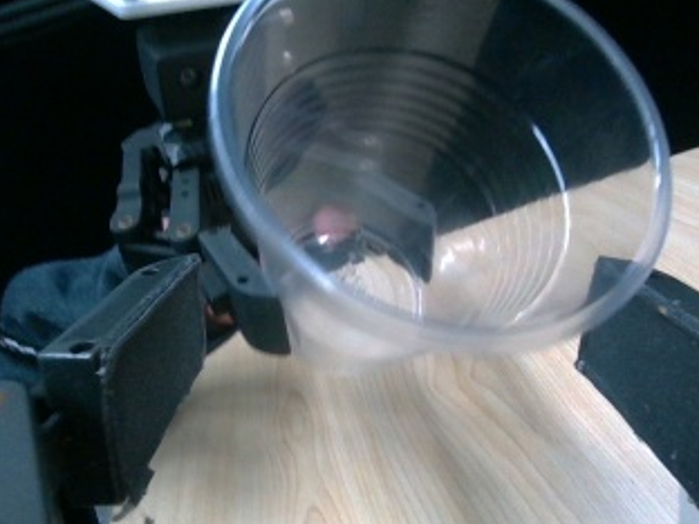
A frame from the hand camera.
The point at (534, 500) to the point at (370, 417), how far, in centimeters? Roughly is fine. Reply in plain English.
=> The segment joining the point at (534, 500) and the point at (370, 417) has a length of 11 cm.
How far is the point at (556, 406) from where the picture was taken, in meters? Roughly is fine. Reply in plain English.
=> From the lens, the point at (556, 406) is about 0.28 m away.
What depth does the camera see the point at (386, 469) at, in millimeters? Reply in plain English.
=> The point at (386, 469) appears at a camera distance of 273 mm.
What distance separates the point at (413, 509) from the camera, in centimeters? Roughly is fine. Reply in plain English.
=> The camera sees the point at (413, 509) at a depth of 25 cm.
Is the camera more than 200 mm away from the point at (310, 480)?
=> yes
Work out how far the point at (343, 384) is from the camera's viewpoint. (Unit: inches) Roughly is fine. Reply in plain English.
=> From the viewpoint of this photo, the point at (343, 384) is 13 in away.
